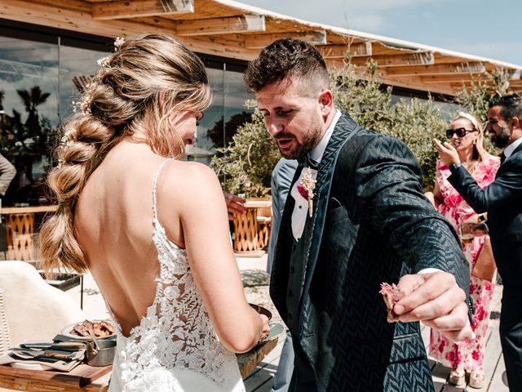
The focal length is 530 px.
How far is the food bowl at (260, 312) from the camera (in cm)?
237.3
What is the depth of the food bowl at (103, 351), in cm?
240.0
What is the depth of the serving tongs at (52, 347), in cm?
249.0
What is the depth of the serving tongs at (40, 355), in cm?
241.0
